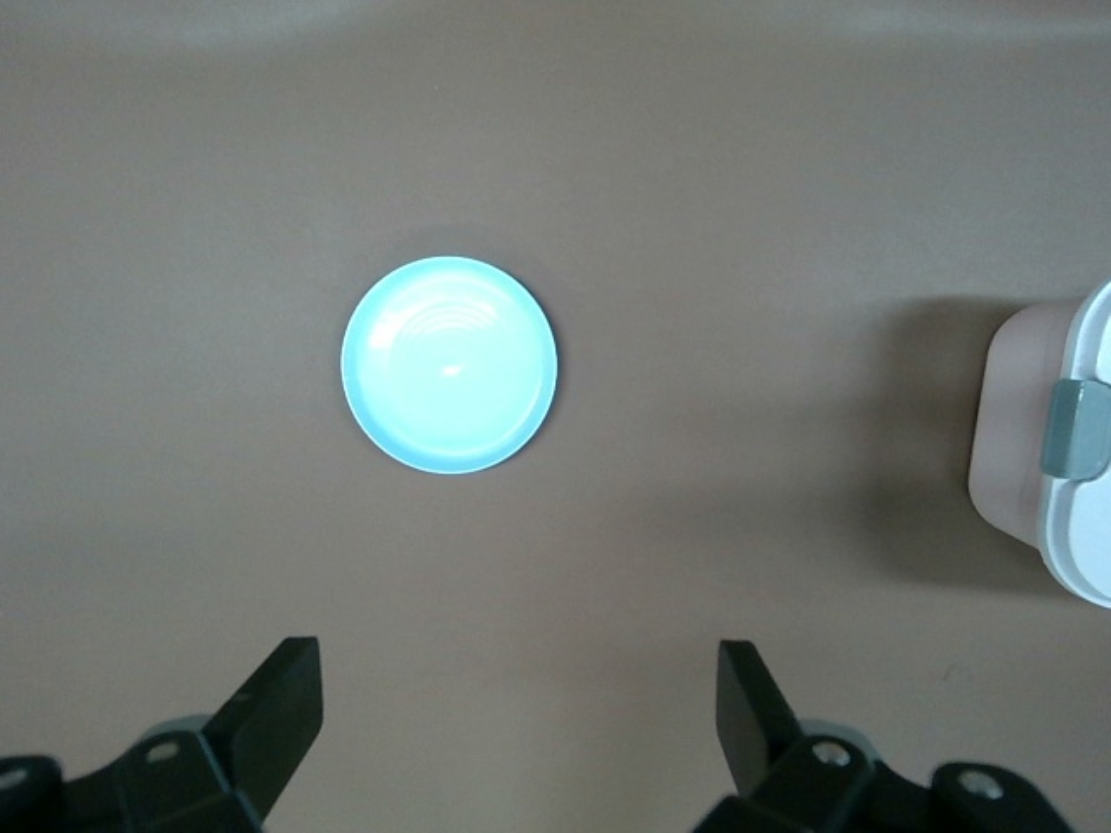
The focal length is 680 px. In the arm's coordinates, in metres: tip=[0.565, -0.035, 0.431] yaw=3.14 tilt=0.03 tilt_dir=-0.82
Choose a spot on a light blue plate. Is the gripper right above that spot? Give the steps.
Light blue plate: at (448, 346)
Where the gripper would land: (559, 460)
Error right in the picture ≈ -0.094 m
Error up in the picture ≈ 0.103 m
Picture right, in the arm's axes = (cos(yaw), sin(yaw)) = (cos(3.14), sin(3.14)) = (-1.000, 0.002)
Picture up, in the arm's axes = (-sin(yaw), cos(yaw)) = (-0.002, -1.000)
Move = error right · picture right + error up · picture up = -0.094 · (-1.000, 0.002) + 0.103 · (-0.002, -1.000) = (0.094, -0.103) m
New position = tip + move = (0.565, -0.035) + (0.094, -0.103) = (0.659, -0.138) m
Length of the move = √(0.094² + (-0.103)²) = 0.139 m
Lined up (within 0.02 m)? 0.139 ≥ 0.02, so no
